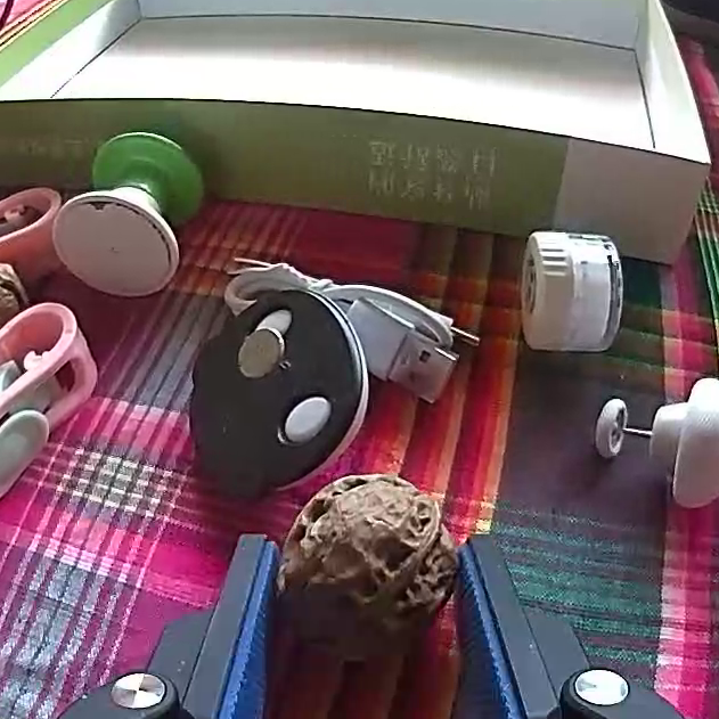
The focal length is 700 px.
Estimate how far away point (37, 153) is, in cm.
20.0
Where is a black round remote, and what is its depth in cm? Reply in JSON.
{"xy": [280, 392], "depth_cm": 13.4}
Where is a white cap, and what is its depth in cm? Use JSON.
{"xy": [573, 289], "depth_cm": 14.2}
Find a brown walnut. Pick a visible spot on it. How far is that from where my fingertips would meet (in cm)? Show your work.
Where the fingertips would meet: at (364, 575), depth ~ 12.9 cm
Brown walnut: at (368, 565), depth ~ 10.3 cm
Ahead = object depth - fingertip depth = 10.3 - 12.9 = -2.6 cm
Right of the fingertips ~ 0.0 cm
Down from the fingertips ~ -0.9 cm
Distance = sqrt(ahead**2 + right**2 + down**2) = sqrt((-2.6)**2 + 0.0**2 + (-0.9)**2) = 2.8 cm
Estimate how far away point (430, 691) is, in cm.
11.4
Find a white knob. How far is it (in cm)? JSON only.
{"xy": [691, 438], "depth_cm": 12.2}
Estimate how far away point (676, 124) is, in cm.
18.5
